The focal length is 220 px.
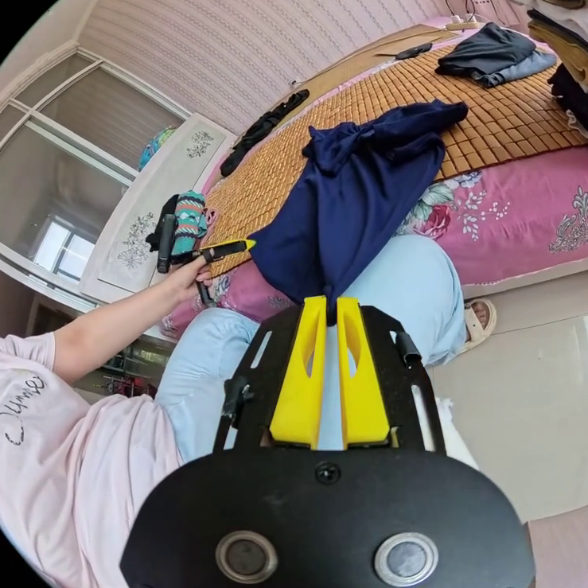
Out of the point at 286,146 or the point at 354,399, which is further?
the point at 286,146

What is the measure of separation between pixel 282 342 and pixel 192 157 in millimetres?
2060

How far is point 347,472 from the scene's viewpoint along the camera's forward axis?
42 millimetres

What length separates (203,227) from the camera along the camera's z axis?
93.9 cm

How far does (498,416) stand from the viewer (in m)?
0.391

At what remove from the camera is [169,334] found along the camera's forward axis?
1.214 m

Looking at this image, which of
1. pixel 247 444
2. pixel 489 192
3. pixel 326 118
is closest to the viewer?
pixel 247 444

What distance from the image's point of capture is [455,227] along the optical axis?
0.834 feet

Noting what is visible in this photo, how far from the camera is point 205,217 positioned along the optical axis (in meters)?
0.968

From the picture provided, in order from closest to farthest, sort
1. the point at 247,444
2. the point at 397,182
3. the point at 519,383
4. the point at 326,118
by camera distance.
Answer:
the point at 247,444, the point at 397,182, the point at 519,383, the point at 326,118

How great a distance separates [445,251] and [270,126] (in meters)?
1.296

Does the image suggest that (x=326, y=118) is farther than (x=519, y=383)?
Yes

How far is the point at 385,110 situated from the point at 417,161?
0.322 meters

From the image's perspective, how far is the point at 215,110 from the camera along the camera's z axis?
1651 millimetres

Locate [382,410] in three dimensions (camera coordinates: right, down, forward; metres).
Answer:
(0.026, 0.036, 0.059)

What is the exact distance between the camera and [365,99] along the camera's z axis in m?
0.542

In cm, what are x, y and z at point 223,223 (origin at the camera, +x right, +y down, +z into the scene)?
(-29.6, -29.0, 88.7)

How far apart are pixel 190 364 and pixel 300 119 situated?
1.064 metres

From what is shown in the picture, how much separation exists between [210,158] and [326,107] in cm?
134.9

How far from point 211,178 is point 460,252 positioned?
1.826m

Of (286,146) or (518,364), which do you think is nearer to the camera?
(518,364)

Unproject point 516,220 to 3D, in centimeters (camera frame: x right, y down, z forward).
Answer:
(30.2, -10.7, 19.6)

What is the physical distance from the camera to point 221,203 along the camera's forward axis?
42.34 inches
